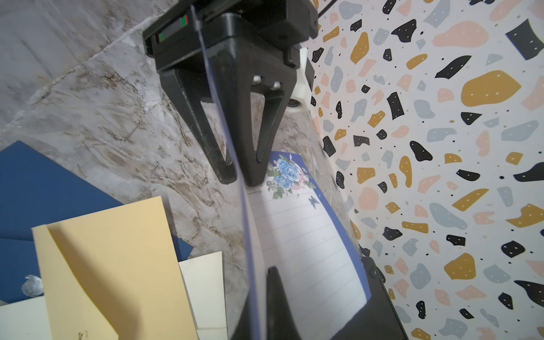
Find the depth of point column 165, row 183. -> 28.0 centimeters.
Along the viewing direction, how far away is point column 406, row 232? -> 45.6 centimeters.
Based on this photo, what's the distance between point column 69, row 133 and point column 419, row 22? -> 61.6 centimeters.
